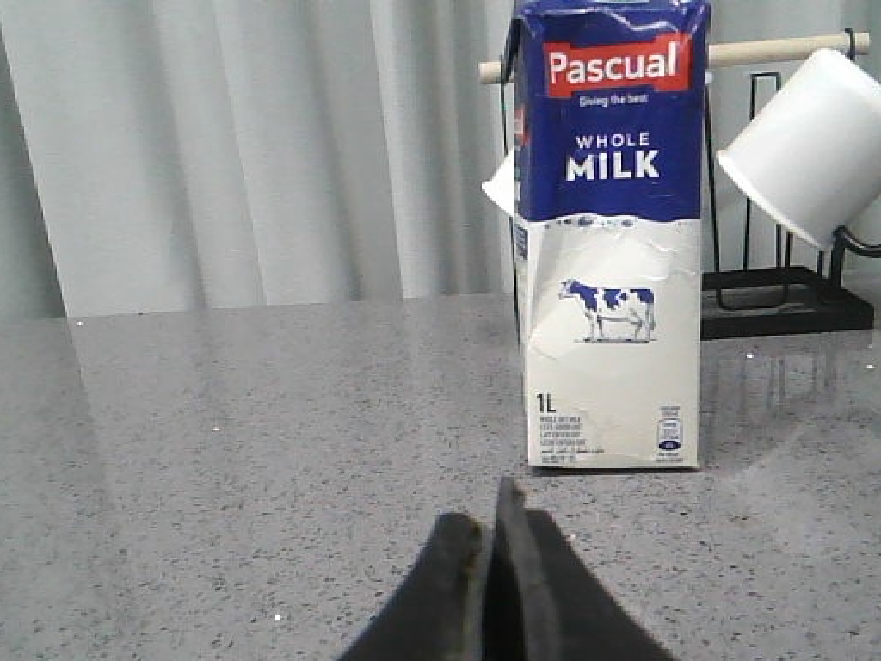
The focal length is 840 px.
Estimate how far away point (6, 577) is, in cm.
33.0
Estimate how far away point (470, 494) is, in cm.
36.4
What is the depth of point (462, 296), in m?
0.71
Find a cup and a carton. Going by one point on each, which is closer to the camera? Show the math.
Cup: at (833, 138), depth ≈ 47.6 cm
Carton: at (608, 73), depth ≈ 31.7 cm
Comparison: 31.7 < 47.6
Closer to the camera: carton
